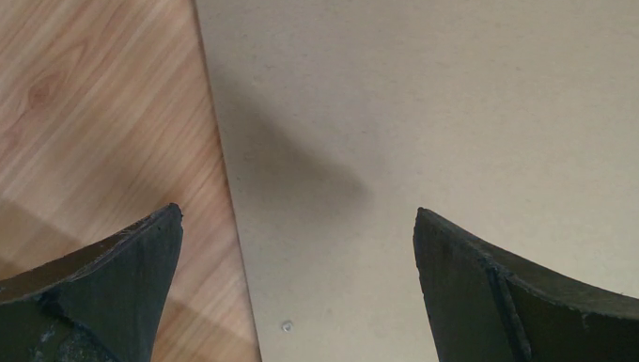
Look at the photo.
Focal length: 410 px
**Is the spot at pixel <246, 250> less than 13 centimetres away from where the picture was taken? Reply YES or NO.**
NO

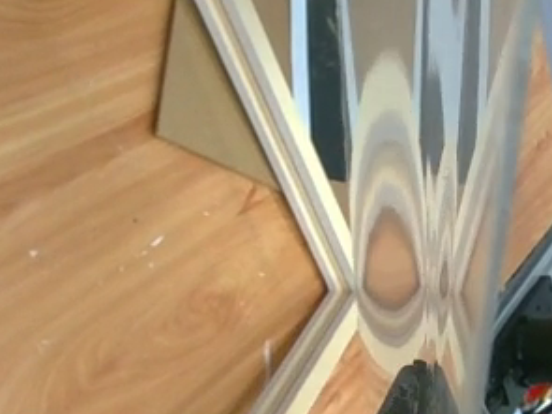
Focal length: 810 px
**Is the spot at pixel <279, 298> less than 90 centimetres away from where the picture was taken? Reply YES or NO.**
YES

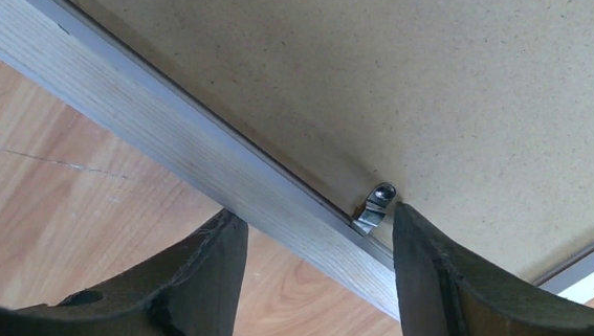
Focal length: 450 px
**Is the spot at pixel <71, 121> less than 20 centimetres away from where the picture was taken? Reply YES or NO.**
YES

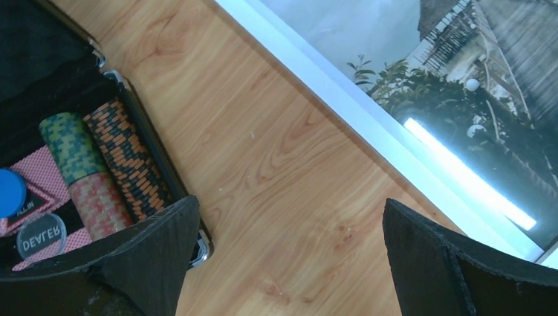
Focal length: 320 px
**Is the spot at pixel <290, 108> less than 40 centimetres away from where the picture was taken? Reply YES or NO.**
YES

